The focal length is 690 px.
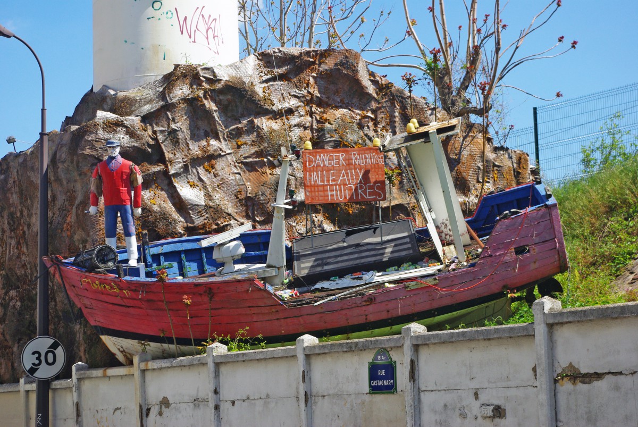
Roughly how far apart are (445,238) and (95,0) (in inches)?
446

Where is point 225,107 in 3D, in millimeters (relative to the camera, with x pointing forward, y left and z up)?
(16406, 2213, 2522)

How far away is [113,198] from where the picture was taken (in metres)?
12.9

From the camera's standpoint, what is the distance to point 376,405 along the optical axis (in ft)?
30.0

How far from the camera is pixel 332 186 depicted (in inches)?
516

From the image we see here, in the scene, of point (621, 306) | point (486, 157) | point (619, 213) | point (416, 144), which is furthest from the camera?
point (486, 157)

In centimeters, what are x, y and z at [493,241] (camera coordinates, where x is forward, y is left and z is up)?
(1091, -274, -44)

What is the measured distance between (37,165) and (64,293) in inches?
158

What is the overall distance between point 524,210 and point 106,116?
30.7 ft

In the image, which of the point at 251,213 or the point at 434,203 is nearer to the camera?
the point at 434,203

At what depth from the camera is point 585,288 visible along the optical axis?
1233 cm

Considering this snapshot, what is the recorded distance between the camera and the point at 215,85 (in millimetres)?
16281

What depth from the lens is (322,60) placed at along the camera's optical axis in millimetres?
17297

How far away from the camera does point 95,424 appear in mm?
12664

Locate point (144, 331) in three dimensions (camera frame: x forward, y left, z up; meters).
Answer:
(12.19, 3.08, -2.08)

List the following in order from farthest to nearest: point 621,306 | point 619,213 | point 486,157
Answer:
point 486,157 > point 619,213 > point 621,306

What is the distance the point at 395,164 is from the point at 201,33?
6.06 m

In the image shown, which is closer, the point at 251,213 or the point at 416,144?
the point at 416,144

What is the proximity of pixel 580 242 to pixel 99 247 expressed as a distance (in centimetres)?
978

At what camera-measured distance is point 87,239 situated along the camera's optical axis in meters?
14.5

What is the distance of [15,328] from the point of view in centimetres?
1567

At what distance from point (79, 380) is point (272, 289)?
445cm
